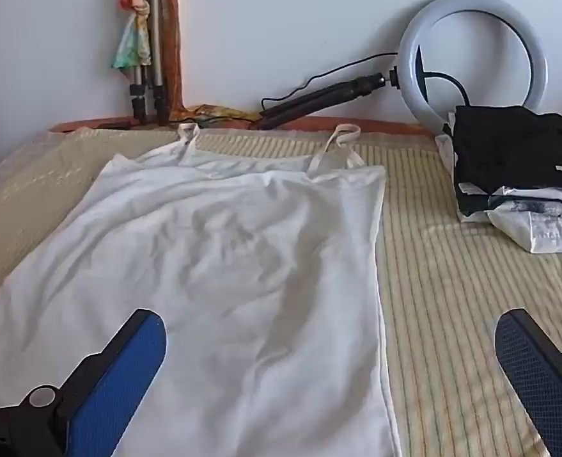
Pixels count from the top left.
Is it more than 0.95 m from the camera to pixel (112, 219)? no
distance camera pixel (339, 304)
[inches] 11.7 in
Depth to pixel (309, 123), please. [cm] 63.7 cm
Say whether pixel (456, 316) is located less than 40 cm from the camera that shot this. yes
